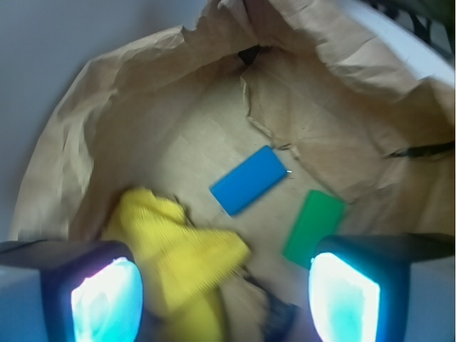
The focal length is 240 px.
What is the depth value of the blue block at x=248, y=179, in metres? The blue block at x=248, y=179 sits about 0.192m away.
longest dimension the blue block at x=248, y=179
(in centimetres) Estimated 6.0cm.
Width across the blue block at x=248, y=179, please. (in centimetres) Approximately 3.1cm.
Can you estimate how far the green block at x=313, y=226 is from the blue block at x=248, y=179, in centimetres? My estimate is 6.4cm.
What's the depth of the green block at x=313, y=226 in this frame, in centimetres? Estimated at 18.4cm.
